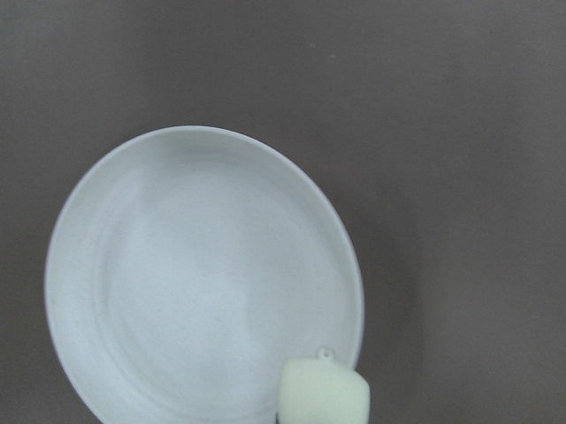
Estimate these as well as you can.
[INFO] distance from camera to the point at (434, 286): 9.2 inches
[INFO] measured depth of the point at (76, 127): 11.3 inches
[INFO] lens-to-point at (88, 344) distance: 10.4 inches
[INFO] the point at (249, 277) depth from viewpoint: 10.0 inches
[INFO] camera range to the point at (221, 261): 10.2 inches
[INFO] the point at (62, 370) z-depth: 11.4 inches
